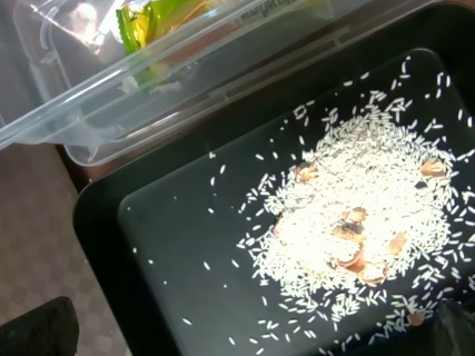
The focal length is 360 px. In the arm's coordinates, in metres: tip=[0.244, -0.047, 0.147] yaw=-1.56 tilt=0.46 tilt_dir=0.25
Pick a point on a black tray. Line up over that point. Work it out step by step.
Black tray: at (131, 215)
Where the gripper would land: (277, 254)
Error right in the image: about -0.106 m
Error up in the image: about 0.026 m
Image right, in the arm's axes = (cos(yaw), sin(yaw)) = (cos(-1.56), sin(-1.56)) = (0.011, -1.000)
Image up, in the arm's axes = (-sin(yaw), cos(yaw)) = (1.000, 0.011)
Move = error right * image right + error up * image up = -0.106 * (0.011, -1.000) + 0.026 * (1.000, 0.011) = (0.025, 0.106) m
Goal = tip + move = (0.244, -0.047) + (0.025, 0.106) = (0.269, 0.059) m
Length of the move = sqrt(0.025^2 + 0.106^2) = 0.109 m
Lined up already (within 0.02 m)? 0.109 >= 0.02, so no
